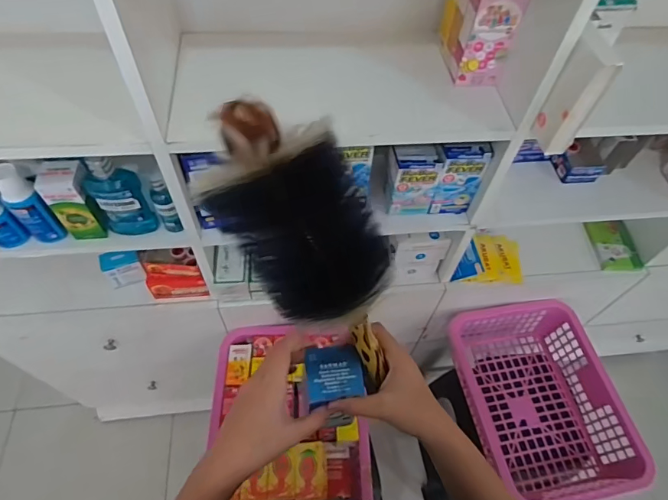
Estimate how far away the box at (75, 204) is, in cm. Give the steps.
Endpoints: (52, 160), (82, 239)
Real size ~ 13.0 cm
Size in pixels = sqrt((82 - 52)**2 + (239 - 160)**2) = 85 px
Focal length ~ 440 px
Distance = focal length * real size / size in pixels = 440 * 13.0 / 85 = 67.3 cm
